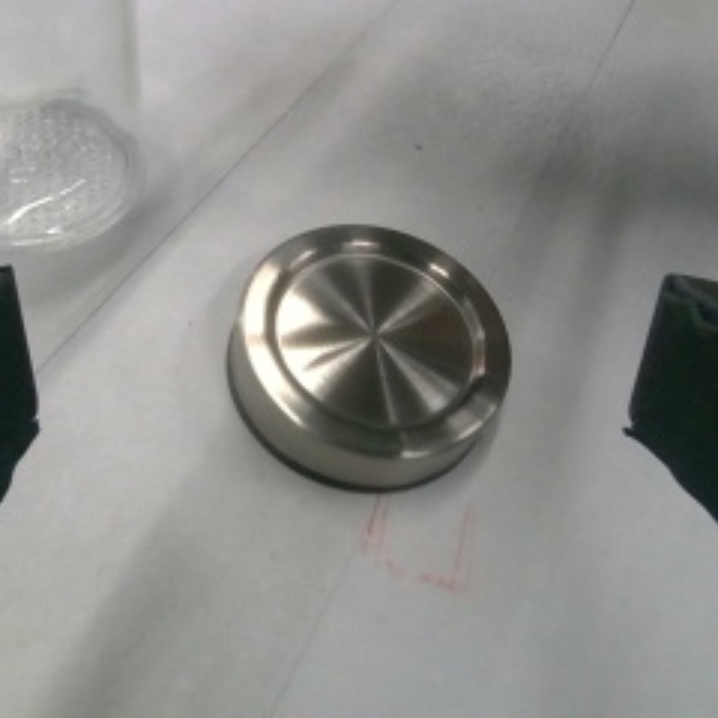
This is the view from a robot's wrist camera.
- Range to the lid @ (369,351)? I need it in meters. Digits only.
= 0.160
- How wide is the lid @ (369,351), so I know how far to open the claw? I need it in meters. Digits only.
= 0.069
